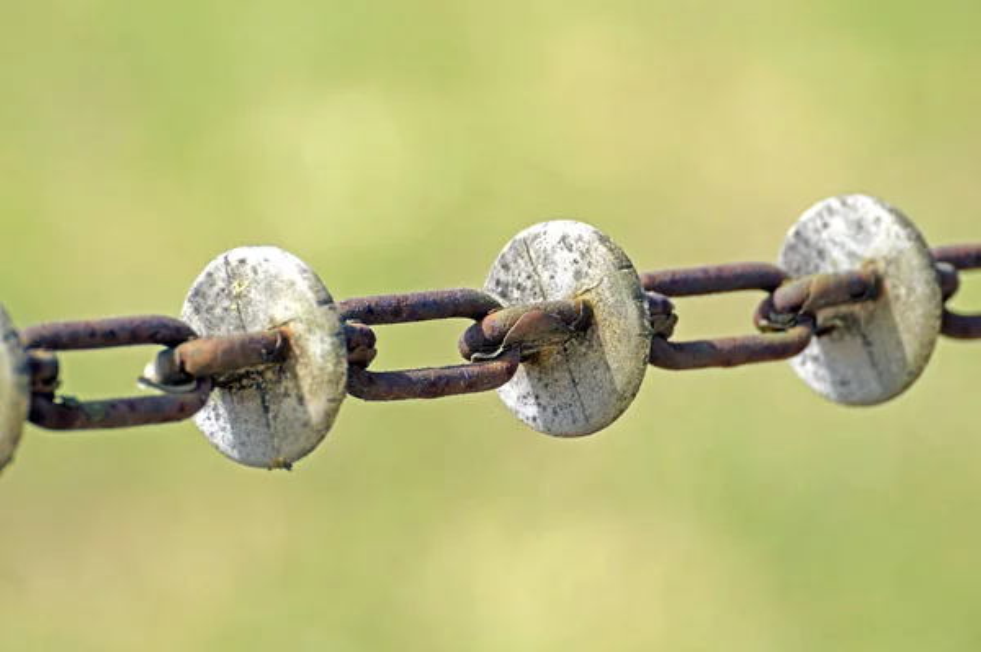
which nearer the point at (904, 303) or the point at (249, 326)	point at (249, 326)
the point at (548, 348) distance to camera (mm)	605
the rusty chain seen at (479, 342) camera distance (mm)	585
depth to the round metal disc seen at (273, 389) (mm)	547
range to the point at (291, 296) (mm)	541
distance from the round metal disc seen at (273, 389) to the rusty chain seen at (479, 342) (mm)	60
